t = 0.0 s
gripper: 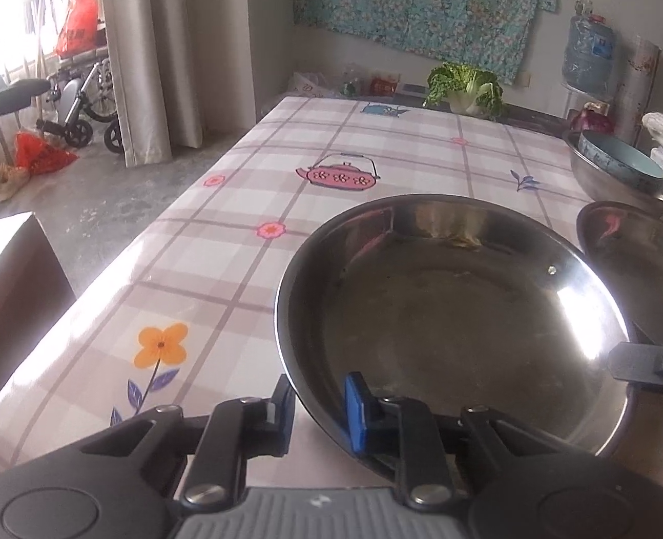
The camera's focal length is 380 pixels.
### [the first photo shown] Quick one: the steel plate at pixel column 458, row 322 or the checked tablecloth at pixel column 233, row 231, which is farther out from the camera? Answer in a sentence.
My answer is the checked tablecloth.

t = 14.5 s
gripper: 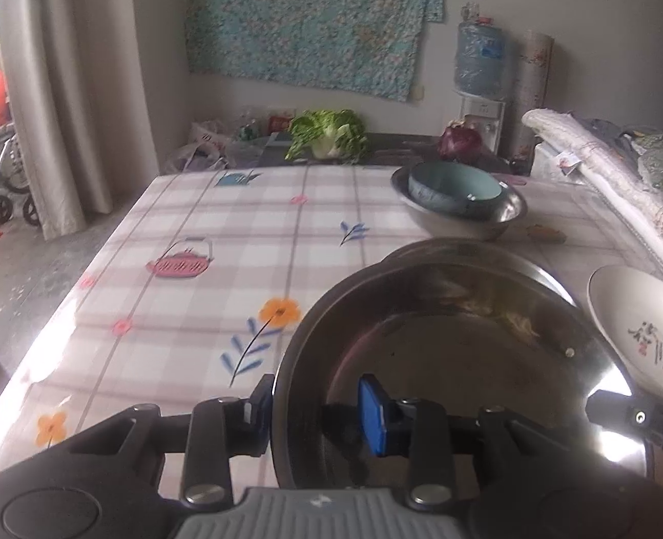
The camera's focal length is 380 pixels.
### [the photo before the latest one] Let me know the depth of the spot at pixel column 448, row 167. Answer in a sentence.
I'd say 36.7 centimeters.

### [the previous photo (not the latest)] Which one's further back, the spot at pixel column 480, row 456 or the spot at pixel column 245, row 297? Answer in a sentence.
The more distant is the spot at pixel column 245, row 297.

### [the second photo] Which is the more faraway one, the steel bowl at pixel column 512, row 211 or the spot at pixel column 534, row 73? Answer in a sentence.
That's the spot at pixel column 534, row 73.

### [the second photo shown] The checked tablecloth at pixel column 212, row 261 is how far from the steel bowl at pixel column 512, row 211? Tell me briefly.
Roughly 34.9 centimeters in a straight line.

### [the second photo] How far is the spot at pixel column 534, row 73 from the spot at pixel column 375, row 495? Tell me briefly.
Straight line: 225.9 centimeters.

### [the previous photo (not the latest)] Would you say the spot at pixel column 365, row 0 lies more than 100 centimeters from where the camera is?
yes

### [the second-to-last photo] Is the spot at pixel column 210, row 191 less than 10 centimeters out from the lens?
no

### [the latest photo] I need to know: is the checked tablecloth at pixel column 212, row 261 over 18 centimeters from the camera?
yes

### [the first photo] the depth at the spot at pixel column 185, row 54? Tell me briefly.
127.2 centimeters from the camera.

